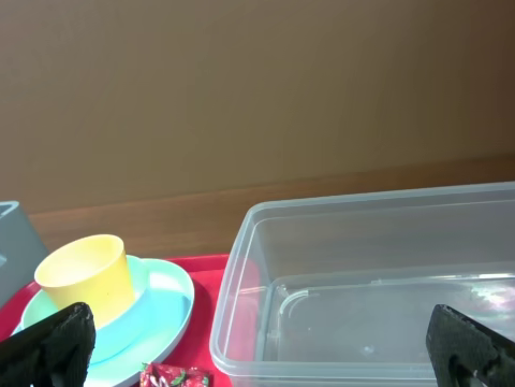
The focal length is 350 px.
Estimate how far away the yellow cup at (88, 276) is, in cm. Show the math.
Actual size ≈ 8.5 cm
Opposite edges: (68, 244), (115, 318)
Size in pixels = sqrt((115 - 68)^2 + (318 - 244)^2) = 88 px
Distance = focal length * actual size / size in pixels = 350 * 8.5 / 88 = 33.8 cm
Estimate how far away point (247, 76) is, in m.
0.547
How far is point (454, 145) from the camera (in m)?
0.578
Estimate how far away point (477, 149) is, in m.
0.578
